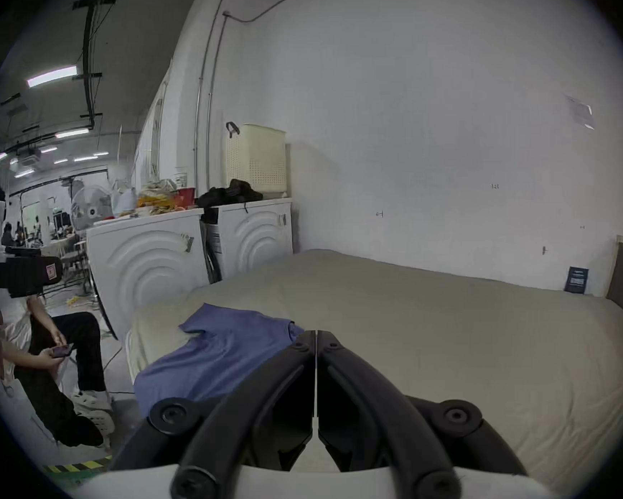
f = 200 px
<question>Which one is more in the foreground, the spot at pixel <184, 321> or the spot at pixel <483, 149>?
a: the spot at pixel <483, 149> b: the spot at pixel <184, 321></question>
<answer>b</answer>
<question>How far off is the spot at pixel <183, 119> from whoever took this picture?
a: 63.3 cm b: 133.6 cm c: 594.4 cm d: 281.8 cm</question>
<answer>b</answer>
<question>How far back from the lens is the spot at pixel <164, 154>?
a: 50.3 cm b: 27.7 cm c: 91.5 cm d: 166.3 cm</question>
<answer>d</answer>
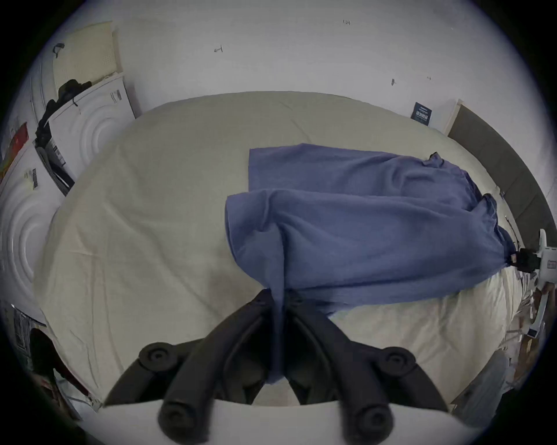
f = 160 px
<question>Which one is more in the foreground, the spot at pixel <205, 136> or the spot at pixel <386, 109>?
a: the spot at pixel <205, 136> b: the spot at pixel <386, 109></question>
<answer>a</answer>
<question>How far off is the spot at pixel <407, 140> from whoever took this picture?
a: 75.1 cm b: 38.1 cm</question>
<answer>b</answer>
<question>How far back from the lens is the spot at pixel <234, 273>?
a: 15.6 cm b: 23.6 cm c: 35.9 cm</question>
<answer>a</answer>
